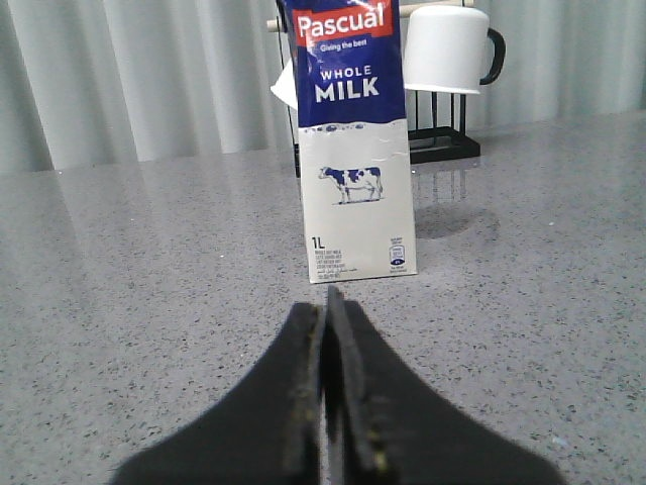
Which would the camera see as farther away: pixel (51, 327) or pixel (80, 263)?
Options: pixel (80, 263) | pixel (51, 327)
pixel (80, 263)

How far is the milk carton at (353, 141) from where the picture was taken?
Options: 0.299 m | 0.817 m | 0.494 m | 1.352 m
0.299 m

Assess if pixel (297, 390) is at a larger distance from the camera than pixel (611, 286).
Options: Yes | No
No

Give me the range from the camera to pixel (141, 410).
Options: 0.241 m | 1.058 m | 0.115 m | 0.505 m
0.241 m

